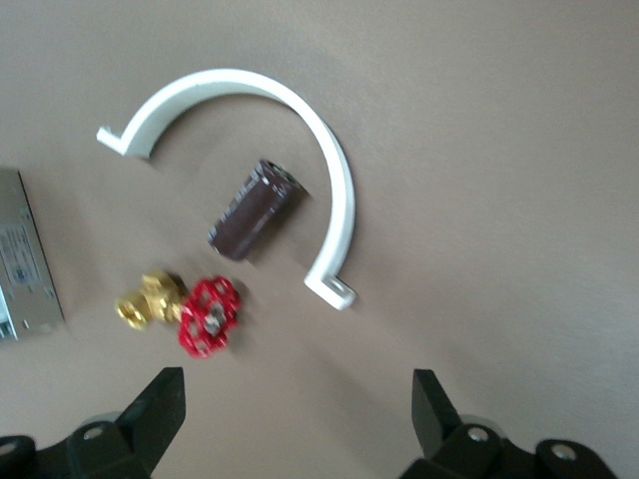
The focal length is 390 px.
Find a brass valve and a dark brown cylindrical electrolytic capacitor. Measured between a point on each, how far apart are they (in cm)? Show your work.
Brass valve: pixel (158, 299), depth ≈ 25.1 cm
Dark brown cylindrical electrolytic capacitor: pixel (270, 189), depth ≈ 23.0 cm
Offset in the image plane ≈ 10.3 cm
Depth offset = 25.1 − 23.0 = 2.1 cm
Total distance = √(offset in the image plane² + depth offset²) = √(10.3² + 2.1²) = 10.5 cm
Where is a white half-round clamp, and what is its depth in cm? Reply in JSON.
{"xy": [194, 89], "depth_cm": 24.3}
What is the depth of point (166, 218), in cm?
27.9
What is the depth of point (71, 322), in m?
0.310
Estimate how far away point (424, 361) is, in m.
0.242
